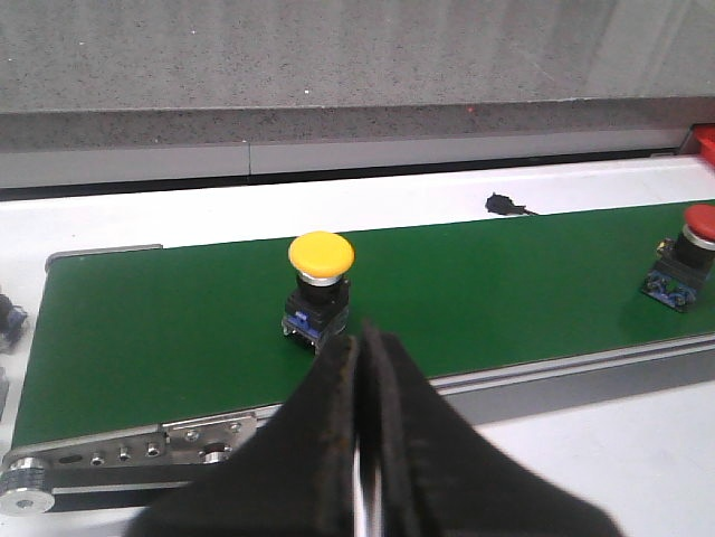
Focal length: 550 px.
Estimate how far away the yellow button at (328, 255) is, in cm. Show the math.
Physical size ≈ 3.8 cm
Opposite edges: (288, 255), (353, 255)
Apparent size = 353 − 288 = 65 px
Depth = focal length × physical size ÷ apparent size = 550 × 3.8 ÷ 65 = 32.2 cm
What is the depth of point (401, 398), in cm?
8.8
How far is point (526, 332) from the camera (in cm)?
38.8
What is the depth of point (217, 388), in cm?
33.0
